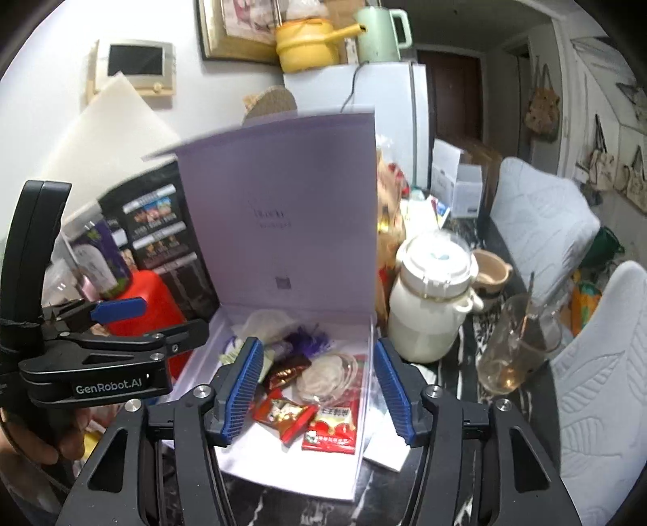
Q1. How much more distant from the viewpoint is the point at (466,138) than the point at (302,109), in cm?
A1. Around 38.3 cm, I think.

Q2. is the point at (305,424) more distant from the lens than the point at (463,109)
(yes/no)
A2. No.

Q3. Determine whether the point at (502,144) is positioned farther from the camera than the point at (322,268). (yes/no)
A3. Yes.

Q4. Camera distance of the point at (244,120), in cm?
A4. I'd estimate 40.0 cm.

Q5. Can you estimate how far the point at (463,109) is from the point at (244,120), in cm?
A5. I get 355.7 cm.

